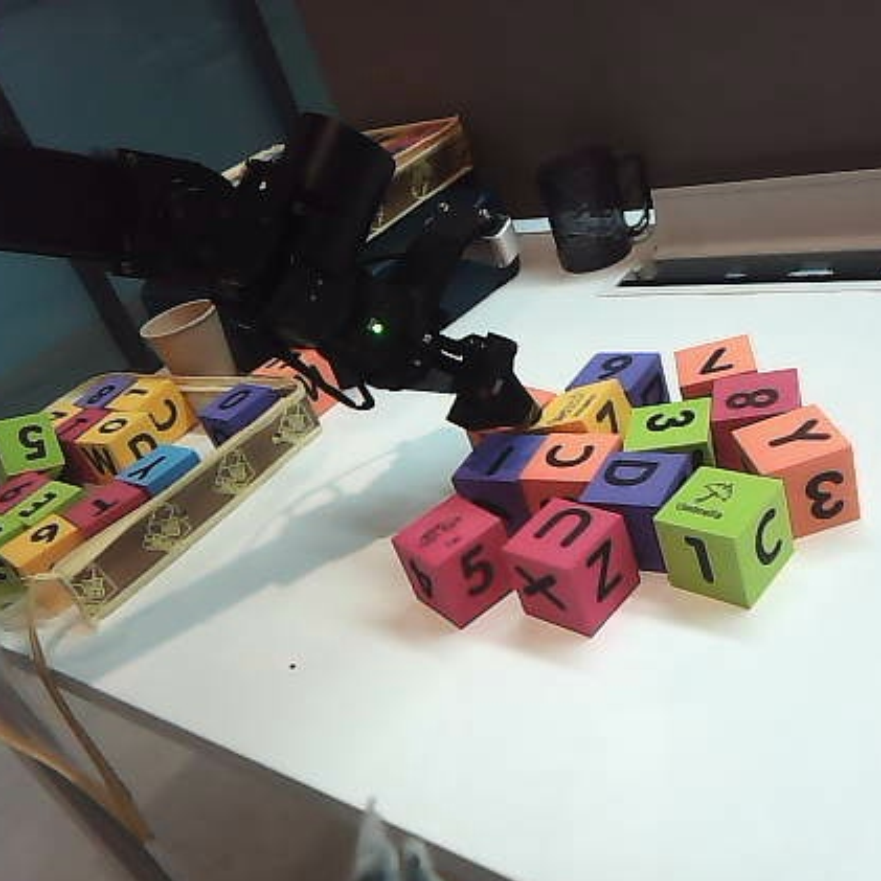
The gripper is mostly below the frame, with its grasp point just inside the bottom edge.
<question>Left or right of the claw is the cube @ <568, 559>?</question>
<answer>Right</answer>
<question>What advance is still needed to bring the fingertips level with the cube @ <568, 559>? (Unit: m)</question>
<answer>~0.354 m</answer>
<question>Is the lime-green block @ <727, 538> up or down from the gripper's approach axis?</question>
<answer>Down</answer>
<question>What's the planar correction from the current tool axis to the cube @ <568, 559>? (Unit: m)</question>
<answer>0.046 m to the right, 0.211 m down</answer>
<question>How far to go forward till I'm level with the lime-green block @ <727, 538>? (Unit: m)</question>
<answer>~0.344 m</answer>
